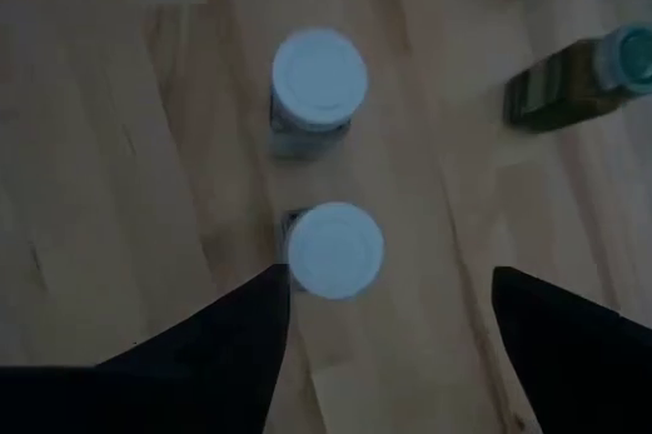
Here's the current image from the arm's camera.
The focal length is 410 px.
Q1. To line up with the green-lidded jar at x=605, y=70, should the gripper slide right or left?
A1. Right.

Q2. Which direction on screen, down or up, brings the lid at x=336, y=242 to the green-lidded jar?
A2. Up.

Q3. In the photo, is the green-lidded jar further right or further left than the lid?
A3. Right.

